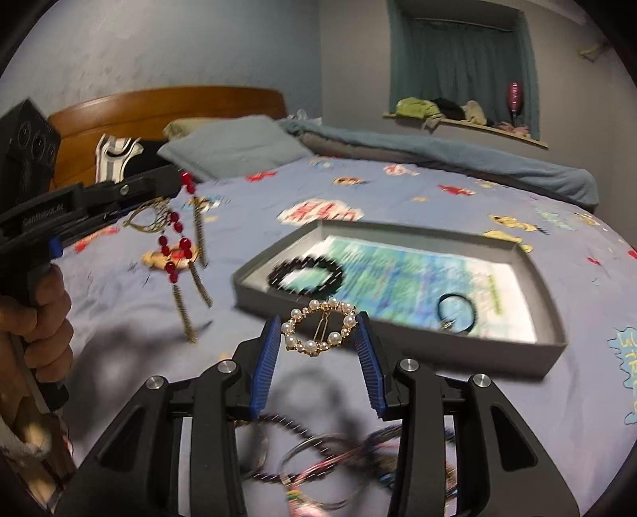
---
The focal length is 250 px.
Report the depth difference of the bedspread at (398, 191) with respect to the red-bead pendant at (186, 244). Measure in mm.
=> about 463 mm
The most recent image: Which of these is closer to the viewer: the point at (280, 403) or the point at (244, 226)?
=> the point at (280, 403)
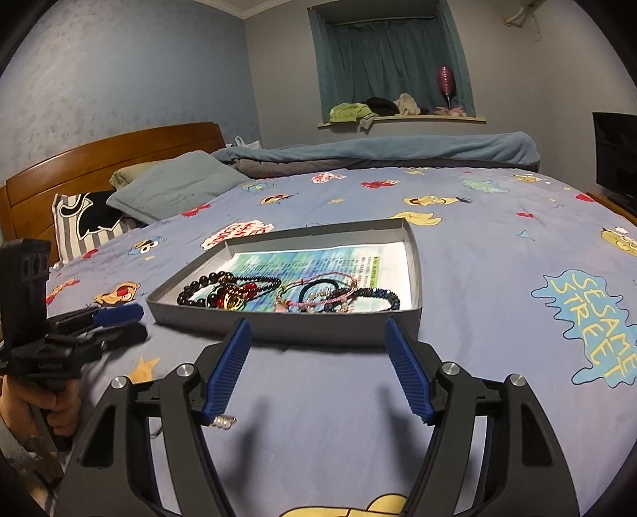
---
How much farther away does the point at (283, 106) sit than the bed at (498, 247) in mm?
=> about 1888 mm
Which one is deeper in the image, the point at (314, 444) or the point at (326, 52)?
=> the point at (326, 52)
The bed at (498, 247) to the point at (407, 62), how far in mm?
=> about 2913 mm
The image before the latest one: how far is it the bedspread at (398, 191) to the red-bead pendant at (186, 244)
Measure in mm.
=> about 587 mm
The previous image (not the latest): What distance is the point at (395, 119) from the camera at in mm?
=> about 1943 mm
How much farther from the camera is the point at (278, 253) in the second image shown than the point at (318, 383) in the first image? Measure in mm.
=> 218 mm
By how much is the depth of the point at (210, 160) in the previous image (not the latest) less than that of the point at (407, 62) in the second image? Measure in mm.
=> 1149 mm
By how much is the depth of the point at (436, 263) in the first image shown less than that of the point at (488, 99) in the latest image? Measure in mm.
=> 1138 mm
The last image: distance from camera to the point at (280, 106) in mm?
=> about 2150 mm
